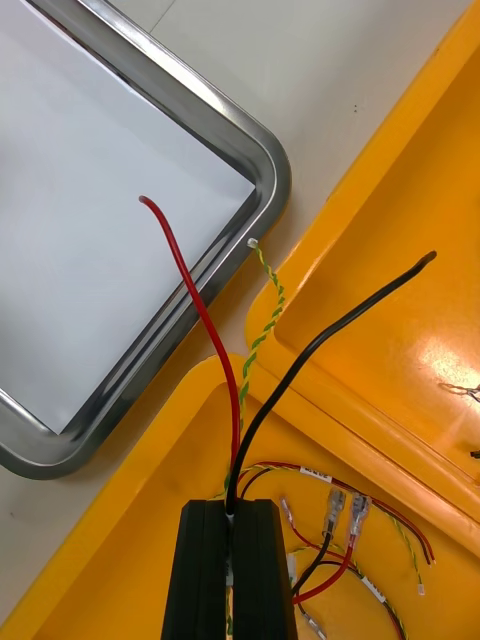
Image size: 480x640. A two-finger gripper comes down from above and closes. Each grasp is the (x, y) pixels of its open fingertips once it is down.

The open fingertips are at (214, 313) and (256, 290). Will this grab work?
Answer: No

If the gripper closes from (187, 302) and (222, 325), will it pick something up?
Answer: No

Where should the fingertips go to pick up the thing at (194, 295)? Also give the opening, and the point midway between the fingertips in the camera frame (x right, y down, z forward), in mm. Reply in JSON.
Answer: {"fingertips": [[185, 322], [224, 306]], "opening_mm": 21, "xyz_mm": [-13, -3, 196]}

